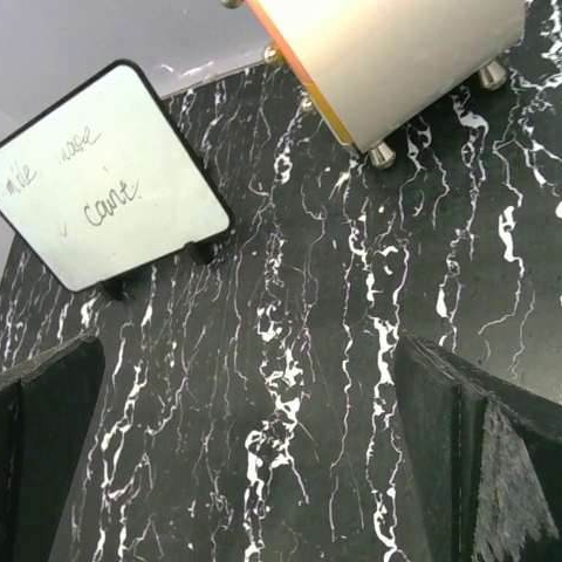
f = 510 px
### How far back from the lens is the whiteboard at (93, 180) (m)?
0.587 m.

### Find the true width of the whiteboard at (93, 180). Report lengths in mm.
202 mm.

